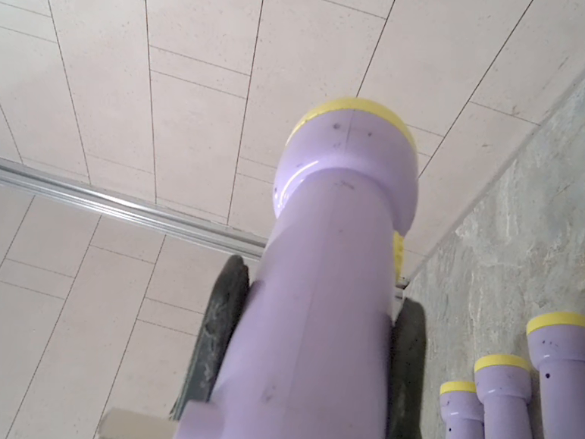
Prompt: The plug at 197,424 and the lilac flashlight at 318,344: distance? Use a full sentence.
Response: The segment joining the plug at 197,424 and the lilac flashlight at 318,344 has a length of 1.1 inches.

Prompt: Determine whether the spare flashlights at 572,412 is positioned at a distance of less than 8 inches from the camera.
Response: no

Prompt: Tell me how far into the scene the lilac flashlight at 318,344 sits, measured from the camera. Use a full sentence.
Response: The picture puts the lilac flashlight at 318,344 at a depth of 4.2 inches.

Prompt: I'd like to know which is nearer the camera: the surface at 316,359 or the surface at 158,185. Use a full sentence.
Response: Of the surface at 316,359 and the surface at 158,185, nearest the camera position is the surface at 316,359.

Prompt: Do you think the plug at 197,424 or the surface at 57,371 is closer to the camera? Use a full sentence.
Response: Checking the plug at 197,424 against the surface at 57,371, the one with less depth is the plug at 197,424.

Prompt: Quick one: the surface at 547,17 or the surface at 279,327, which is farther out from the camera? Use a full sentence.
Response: Of the surface at 279,327 and the surface at 547,17, the more distant from the viewpoint is the surface at 547,17.

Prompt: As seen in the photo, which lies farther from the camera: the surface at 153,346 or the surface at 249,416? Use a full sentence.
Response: Ranking the surface at 153,346 and the surface at 249,416 by depth, the farther comes out as the surface at 153,346.

